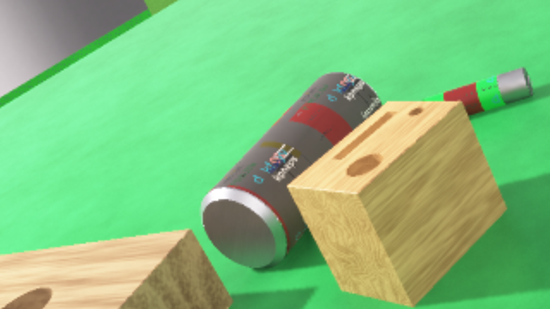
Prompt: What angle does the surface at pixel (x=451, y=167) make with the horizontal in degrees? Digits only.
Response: 90

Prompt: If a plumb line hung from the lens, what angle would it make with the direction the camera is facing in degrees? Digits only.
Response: 70

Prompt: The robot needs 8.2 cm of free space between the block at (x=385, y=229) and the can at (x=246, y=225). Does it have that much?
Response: no

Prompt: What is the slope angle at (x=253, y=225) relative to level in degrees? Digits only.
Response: 90

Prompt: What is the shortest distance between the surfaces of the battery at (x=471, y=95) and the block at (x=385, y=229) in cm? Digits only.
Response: 8.5

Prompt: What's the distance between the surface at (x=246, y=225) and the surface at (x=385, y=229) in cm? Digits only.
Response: 10.8

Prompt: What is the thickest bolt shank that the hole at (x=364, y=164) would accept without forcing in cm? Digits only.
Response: 1.8

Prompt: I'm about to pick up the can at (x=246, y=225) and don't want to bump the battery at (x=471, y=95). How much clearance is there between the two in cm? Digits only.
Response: 2.3

